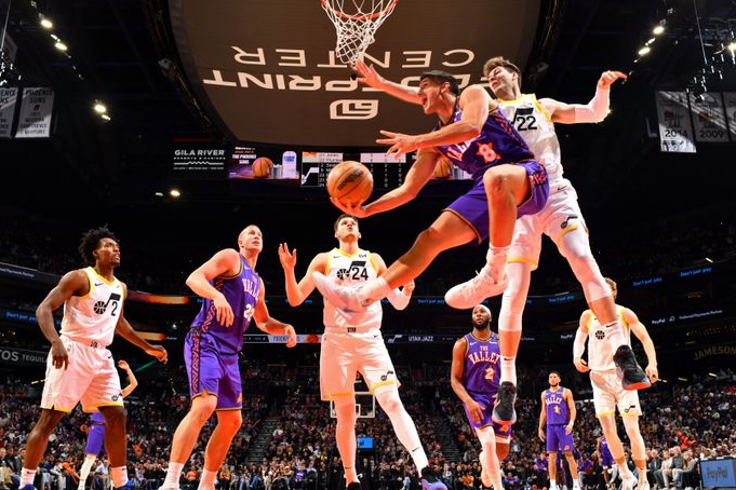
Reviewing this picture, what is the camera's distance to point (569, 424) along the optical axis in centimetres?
1147

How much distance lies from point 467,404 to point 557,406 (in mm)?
5834

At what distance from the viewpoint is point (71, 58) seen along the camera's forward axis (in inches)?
867

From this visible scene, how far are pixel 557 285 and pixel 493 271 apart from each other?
103 feet

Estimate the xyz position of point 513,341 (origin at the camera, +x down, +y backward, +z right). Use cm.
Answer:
(77, -507, 116)

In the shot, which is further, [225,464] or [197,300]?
[197,300]

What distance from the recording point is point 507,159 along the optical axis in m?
4.37

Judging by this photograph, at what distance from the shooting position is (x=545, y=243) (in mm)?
34303

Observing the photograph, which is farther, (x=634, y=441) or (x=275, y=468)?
(x=275, y=468)

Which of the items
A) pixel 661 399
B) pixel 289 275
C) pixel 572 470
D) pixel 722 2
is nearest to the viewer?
pixel 289 275

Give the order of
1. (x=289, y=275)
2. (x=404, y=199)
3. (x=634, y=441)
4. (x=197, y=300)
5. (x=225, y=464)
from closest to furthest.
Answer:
(x=404, y=199), (x=289, y=275), (x=634, y=441), (x=225, y=464), (x=197, y=300)

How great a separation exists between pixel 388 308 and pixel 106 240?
29.2 metres

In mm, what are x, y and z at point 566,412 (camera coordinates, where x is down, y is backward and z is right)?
(3054, -11653, 3616)

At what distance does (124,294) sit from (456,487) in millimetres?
18216

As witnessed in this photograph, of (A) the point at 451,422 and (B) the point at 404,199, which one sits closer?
(B) the point at 404,199

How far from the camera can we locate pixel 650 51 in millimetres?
21084

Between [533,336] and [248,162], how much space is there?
18746 mm

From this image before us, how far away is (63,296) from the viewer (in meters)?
5.89

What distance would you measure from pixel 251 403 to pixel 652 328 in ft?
64.2

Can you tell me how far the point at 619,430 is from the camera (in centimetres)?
2611

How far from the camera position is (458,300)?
4768mm

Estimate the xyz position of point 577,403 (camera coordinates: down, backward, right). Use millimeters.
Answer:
(7459, -30202, 9884)

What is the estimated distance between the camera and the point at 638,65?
22.1 metres
